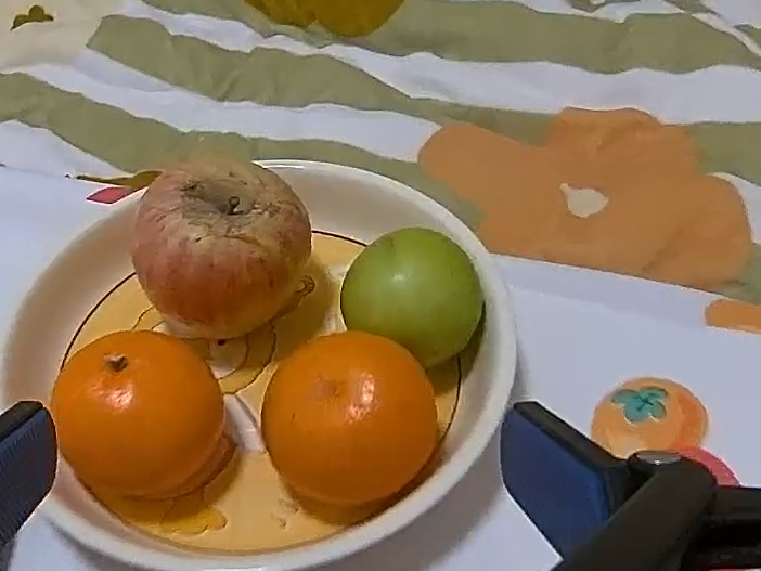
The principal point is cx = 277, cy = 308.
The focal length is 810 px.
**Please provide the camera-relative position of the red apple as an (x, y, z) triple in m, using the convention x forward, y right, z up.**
(0.294, -0.017, -0.009)

